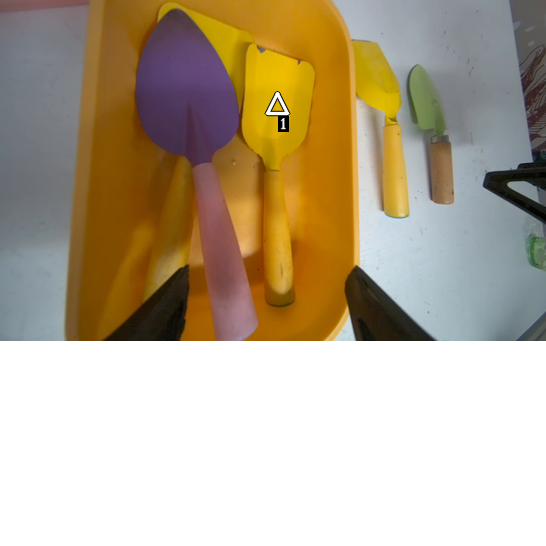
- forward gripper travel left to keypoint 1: 11.8 centimetres
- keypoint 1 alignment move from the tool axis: 0.7 centimetres to the right / 5.7 centimetres up
